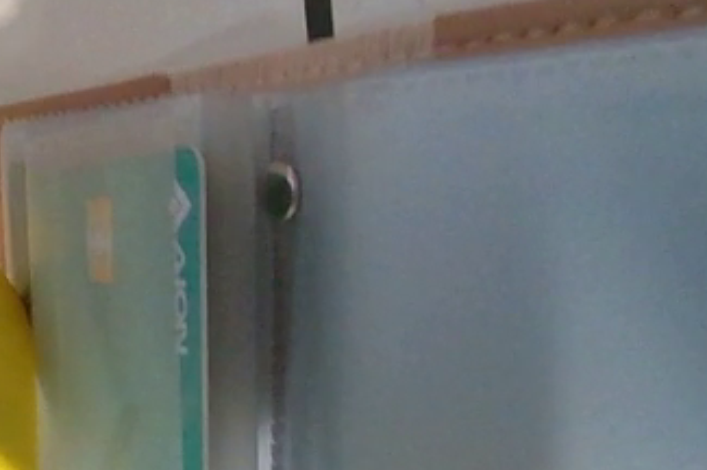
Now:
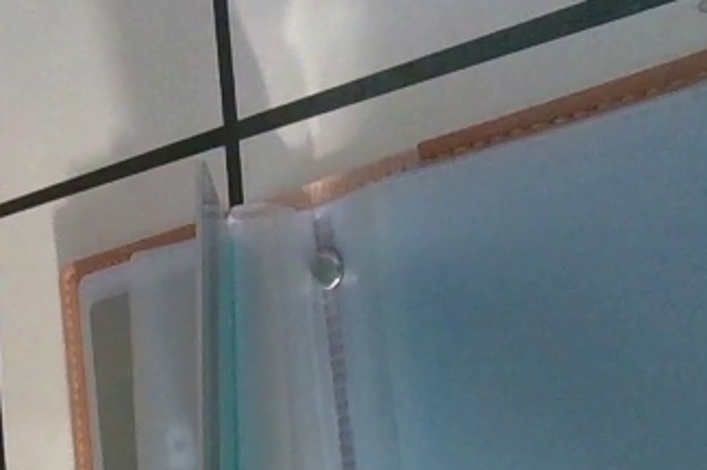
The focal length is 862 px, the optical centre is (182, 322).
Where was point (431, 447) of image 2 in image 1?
out of view
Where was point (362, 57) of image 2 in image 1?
out of view
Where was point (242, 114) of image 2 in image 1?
out of view
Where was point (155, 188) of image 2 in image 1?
out of view
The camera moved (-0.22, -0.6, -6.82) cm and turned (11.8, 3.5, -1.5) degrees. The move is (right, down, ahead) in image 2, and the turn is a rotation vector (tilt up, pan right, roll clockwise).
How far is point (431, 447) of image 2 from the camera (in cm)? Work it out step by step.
Match in image 1: out of view, so can't triangulate
Estimated depth: about 13.4 cm
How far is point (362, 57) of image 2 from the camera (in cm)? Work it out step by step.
Match in image 1: out of view, so can't triangulate
Estimated depth: about 14.7 cm
